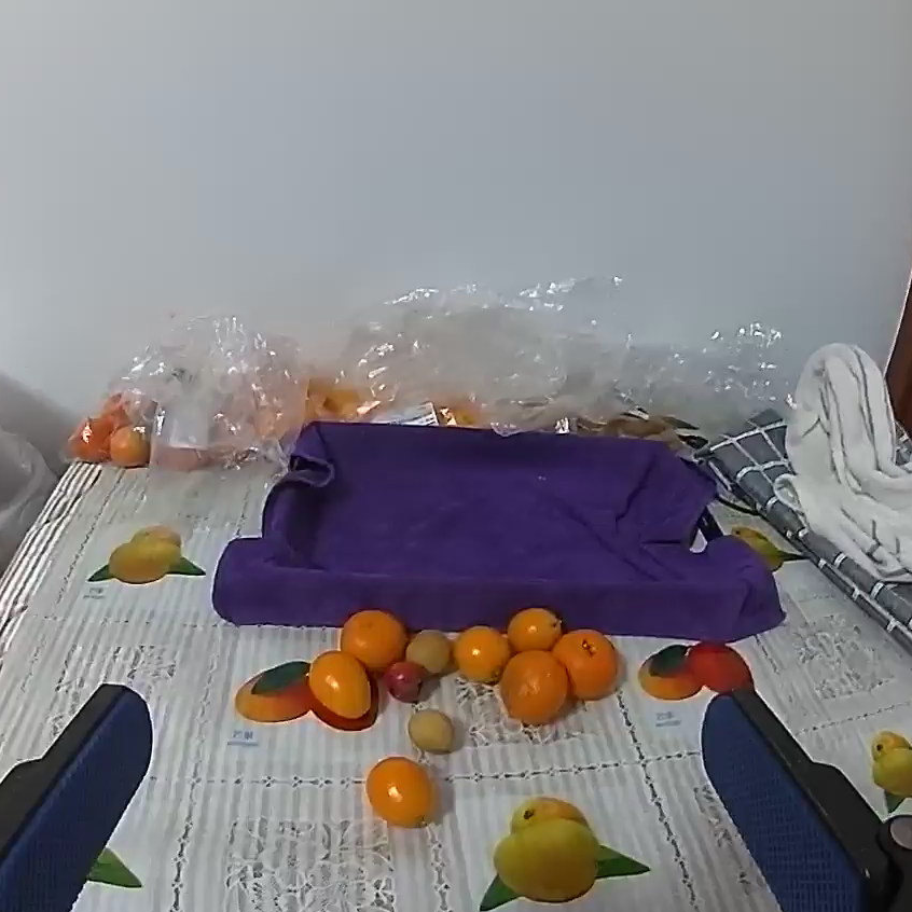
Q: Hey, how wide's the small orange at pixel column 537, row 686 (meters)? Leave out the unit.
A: 0.039
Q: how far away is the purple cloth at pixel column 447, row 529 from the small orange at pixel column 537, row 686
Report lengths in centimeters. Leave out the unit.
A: 18.3
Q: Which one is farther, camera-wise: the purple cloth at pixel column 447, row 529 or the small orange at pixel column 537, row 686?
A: purple cloth
